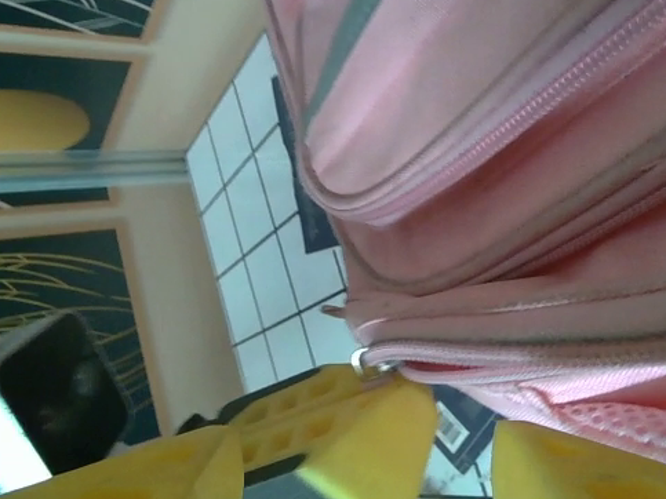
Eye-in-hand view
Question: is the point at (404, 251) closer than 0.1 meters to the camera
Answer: no

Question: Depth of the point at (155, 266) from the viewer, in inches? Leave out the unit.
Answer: 32

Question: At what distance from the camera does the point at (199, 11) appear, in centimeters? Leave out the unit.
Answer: 58

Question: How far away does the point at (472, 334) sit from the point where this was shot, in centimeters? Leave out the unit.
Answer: 12

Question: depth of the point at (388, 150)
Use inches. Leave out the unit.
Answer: 7

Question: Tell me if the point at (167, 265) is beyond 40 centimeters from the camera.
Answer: yes

